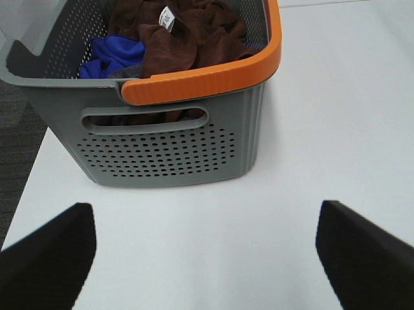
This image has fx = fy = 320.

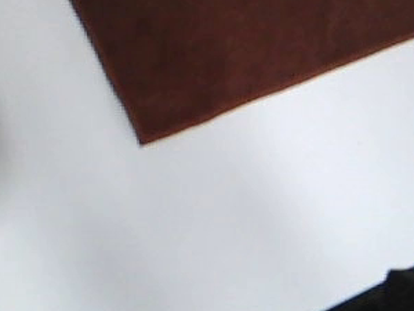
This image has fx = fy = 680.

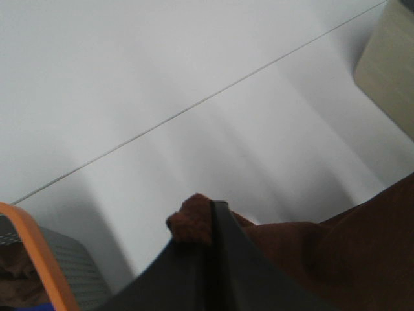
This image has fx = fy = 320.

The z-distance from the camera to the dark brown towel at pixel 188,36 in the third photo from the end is 17.9 in.
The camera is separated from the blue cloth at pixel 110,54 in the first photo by 18.2 in.
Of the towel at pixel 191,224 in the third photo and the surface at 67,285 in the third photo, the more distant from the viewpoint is the surface at 67,285 in the third photo.
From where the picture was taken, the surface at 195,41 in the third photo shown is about 24.6 in away.
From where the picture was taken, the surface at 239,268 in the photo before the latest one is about 16.8 in away.
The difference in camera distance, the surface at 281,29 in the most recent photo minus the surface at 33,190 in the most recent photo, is 4.4 in.
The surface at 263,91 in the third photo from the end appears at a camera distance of 12.5 in.
